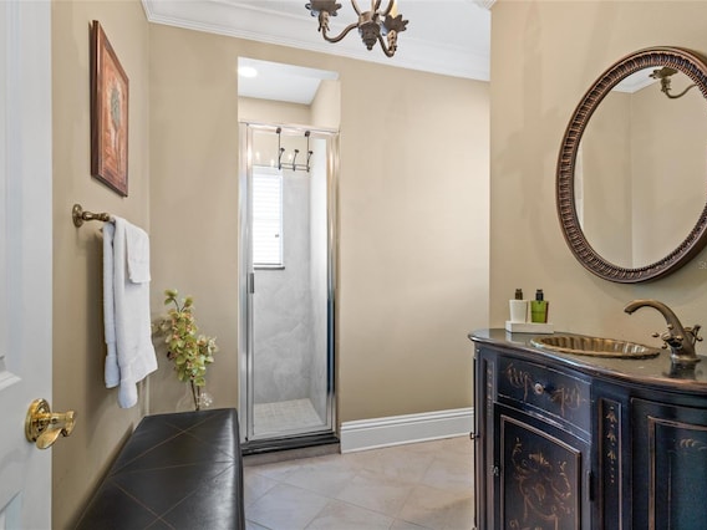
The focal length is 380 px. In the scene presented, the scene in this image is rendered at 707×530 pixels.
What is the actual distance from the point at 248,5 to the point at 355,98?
0.88 meters

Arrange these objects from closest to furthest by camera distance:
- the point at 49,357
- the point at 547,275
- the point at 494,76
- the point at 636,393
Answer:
the point at 49,357
the point at 636,393
the point at 547,275
the point at 494,76

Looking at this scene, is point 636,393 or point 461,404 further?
point 461,404

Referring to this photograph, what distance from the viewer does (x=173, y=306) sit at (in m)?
2.35

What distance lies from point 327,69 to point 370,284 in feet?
5.09

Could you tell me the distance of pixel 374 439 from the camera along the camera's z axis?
2.72m

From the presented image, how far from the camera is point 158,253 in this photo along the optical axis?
2.35 meters

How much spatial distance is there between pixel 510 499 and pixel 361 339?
58.6 inches

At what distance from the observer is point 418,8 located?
7.95ft

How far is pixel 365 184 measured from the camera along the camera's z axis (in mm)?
2753

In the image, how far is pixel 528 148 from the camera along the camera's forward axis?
6.01ft

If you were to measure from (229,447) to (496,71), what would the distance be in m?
2.25

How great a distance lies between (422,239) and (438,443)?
59.9 inches

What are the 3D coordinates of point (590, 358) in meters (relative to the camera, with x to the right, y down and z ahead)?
(0.69, 0.27, 1.13)

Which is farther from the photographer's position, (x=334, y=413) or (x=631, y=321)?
(x=334, y=413)

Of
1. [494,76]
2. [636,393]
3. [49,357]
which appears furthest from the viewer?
[494,76]

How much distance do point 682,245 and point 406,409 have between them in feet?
6.85

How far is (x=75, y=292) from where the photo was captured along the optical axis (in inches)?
48.3

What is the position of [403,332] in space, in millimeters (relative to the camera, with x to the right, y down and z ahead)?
(374, 508, 2857)

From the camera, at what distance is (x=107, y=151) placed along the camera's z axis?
4.83 ft

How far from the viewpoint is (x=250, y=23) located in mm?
2466

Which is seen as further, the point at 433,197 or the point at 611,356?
the point at 433,197

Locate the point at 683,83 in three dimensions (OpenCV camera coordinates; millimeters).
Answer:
(1045, -573, 1231)
